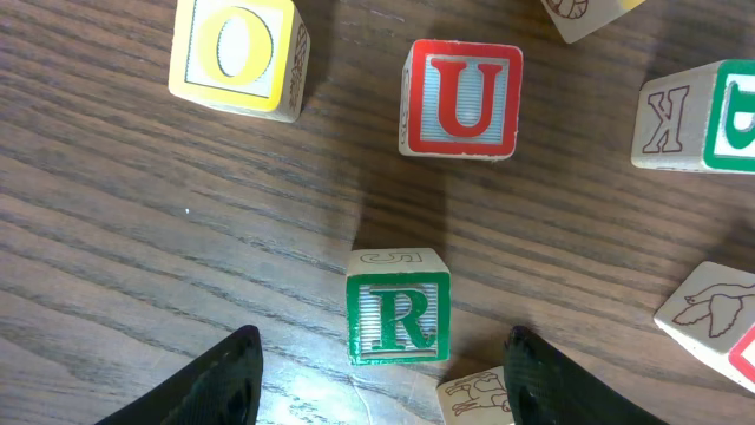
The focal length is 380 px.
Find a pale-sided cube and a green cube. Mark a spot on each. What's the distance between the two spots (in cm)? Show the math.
Pale-sided cube: at (463, 76), depth: about 10.2 cm
Green cube: at (396, 278), depth: about 10.8 cm
Difference in the image plane: about 5.7 cm
Depth difference = 10.8 - 10.2 = 0.6 cm
Straight-line distance = sqrt(difference in the image plane^2 + depth difference^2) = sqrt(5.7^2 + 0.6^2) = 5.7 cm
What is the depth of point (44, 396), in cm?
14.0
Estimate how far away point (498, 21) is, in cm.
12.9
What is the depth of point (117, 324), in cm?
13.8
